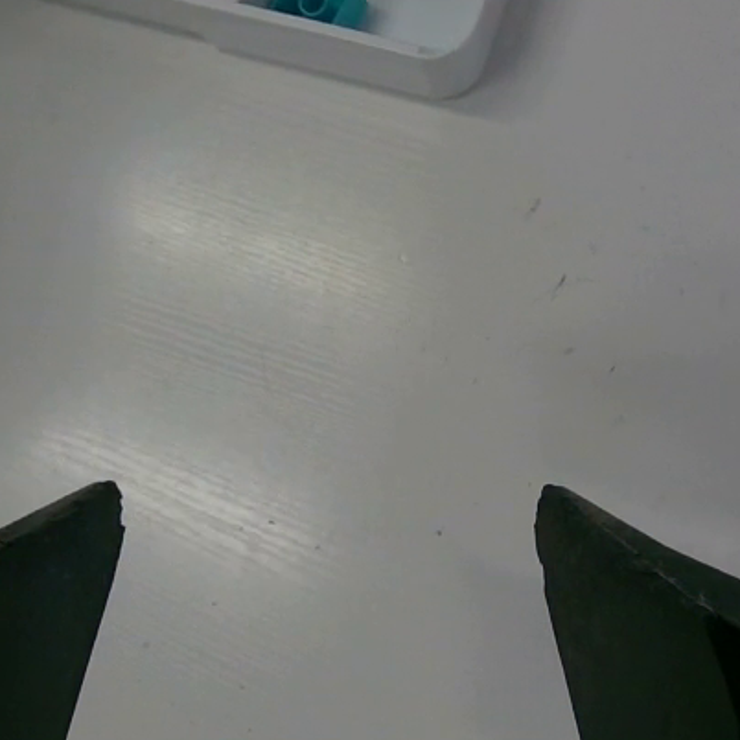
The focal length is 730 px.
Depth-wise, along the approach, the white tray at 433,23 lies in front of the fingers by 265 millimeters.
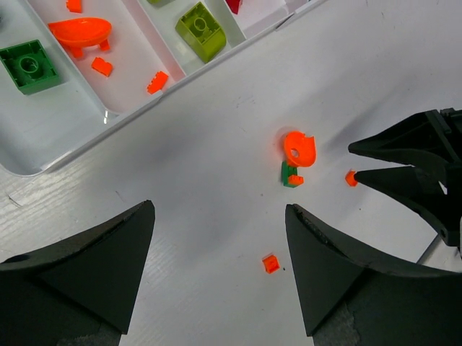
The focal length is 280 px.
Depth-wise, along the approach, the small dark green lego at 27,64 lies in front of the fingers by 134 millimeters.
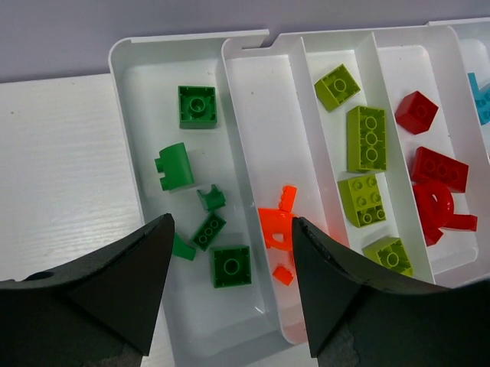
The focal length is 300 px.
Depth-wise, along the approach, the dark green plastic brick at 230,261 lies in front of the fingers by 29 millimeters.
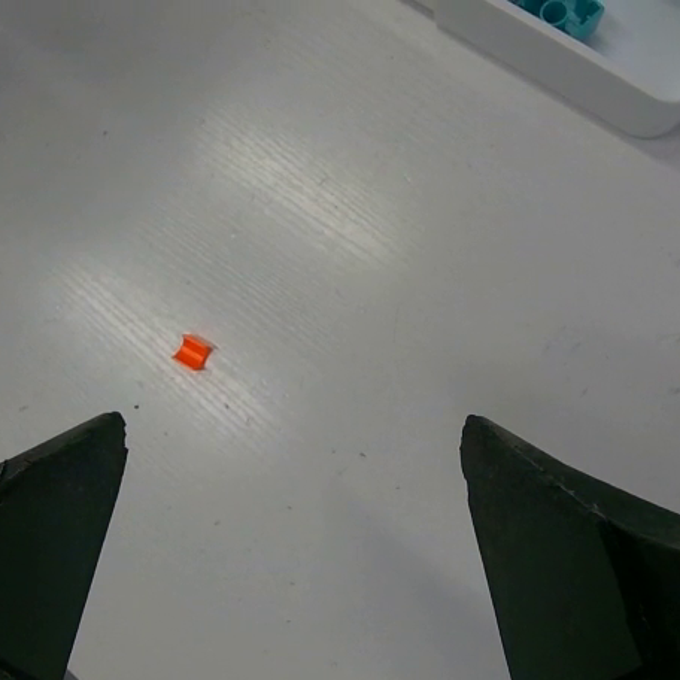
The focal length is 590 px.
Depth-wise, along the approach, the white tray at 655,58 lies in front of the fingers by 216 millimeters.
